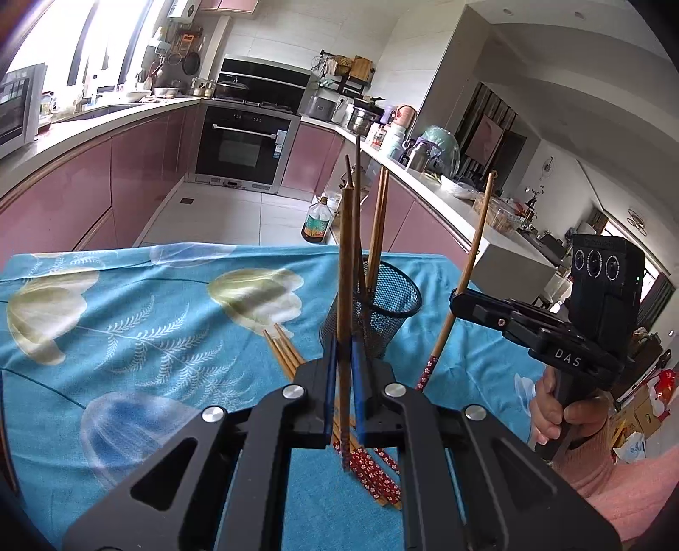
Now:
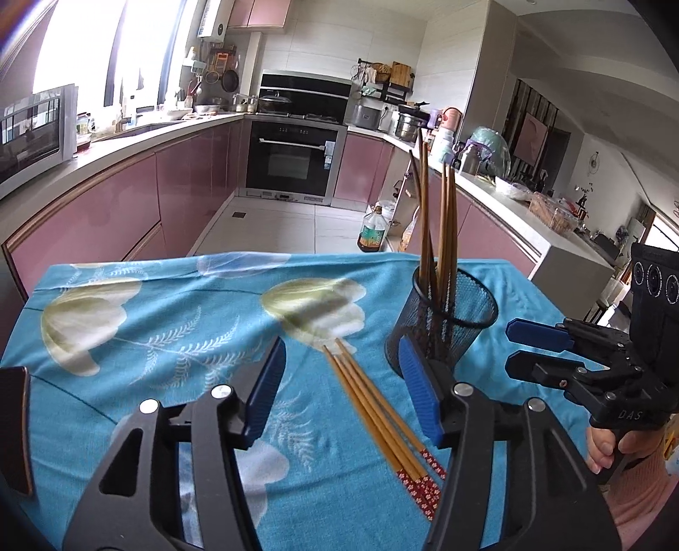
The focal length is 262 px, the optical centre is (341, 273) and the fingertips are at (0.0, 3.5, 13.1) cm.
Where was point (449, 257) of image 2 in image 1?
[378, 252]
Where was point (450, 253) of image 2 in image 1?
[379, 247]
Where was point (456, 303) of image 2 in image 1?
[383, 295]
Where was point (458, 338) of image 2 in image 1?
[387, 327]
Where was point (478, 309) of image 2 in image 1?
[403, 300]
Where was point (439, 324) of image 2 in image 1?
[368, 315]
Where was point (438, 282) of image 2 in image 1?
[366, 276]
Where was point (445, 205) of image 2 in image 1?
[380, 200]
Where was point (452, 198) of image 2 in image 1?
[385, 194]
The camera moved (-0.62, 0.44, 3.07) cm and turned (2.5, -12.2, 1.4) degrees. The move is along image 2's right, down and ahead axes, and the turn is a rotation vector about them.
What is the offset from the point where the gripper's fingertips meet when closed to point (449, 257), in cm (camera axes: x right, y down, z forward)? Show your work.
Match in image 1: (378, 252)
Lens distortion: too large to triangulate
Depth by eye ≈ 25.0 cm
Right of the camera ≈ 10.9 cm
Down from the camera ≈ -1.7 cm
From the fingertips = (right, down, depth) - fingertips = (10.9, -1.7, 25.0) - (0.0, 3.5, 13.1) = (10.9, -5.2, 11.9) cm
Would the fingertips close on that exact spot? no
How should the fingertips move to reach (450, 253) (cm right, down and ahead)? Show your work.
Match in image 1: (379, 247)
Lens distortion: too large to triangulate
Depth by eye ≈ 25.0 cm
Right of the camera ≈ 11.0 cm
Down from the camera ≈ -2.1 cm
From the fingertips = (right, down, depth) - fingertips = (11.0, -2.1, 25.0) - (0.0, 3.5, 13.1) = (11.0, -5.6, 11.9) cm
Would the fingertips close on that exact spot? no
